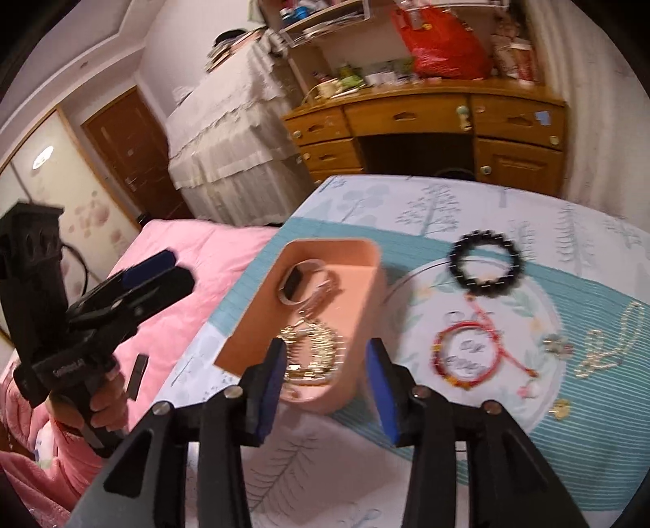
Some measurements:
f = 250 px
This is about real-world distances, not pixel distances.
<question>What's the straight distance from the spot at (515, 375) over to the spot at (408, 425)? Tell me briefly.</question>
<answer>Roughly 16.2cm.</answer>
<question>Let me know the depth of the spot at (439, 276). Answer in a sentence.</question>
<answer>I'd estimate 24.8cm.</answer>
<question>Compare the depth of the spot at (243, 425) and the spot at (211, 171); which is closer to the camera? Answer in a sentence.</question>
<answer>The closer one is the spot at (243, 425).</answer>
